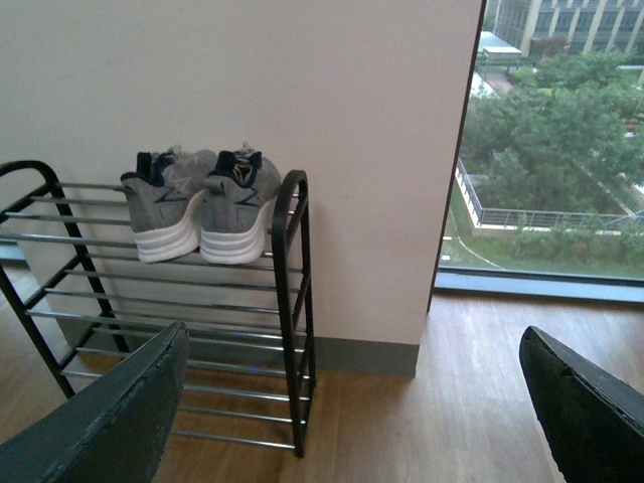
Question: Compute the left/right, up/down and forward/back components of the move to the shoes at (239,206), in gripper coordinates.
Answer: Using the gripper's own axes, the move from the fingertips to the shoes at (239,206) is 113 mm left, 140 mm down and 385 mm forward.

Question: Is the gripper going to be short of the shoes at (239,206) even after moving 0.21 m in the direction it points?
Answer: Yes

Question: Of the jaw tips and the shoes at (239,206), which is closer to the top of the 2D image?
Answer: The shoes at (239,206) is nearer the top of the 2D image than the jaw tips.

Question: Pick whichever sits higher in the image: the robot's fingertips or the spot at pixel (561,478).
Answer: The robot's fingertips are higher in the image.

